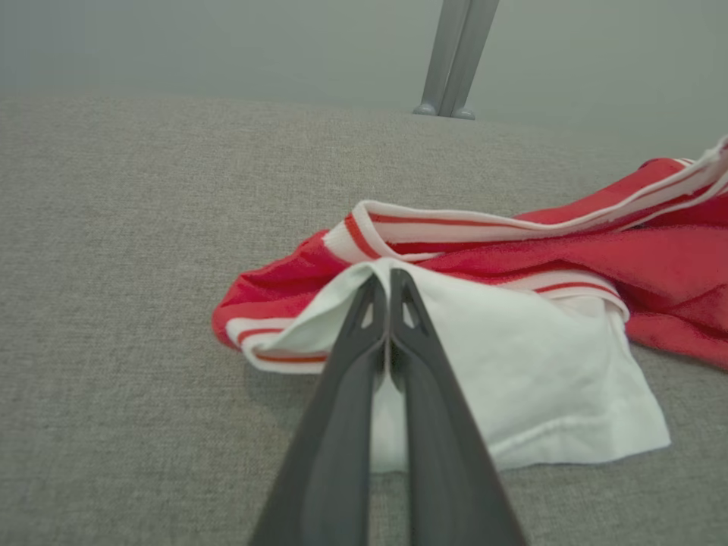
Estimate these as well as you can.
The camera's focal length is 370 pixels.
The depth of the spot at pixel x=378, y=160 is 24.3 cm.
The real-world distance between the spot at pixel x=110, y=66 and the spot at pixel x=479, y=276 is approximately 64.3 cm.
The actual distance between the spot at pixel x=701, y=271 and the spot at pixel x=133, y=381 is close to 23.0 cm.
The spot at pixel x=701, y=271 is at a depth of 14.8 cm.
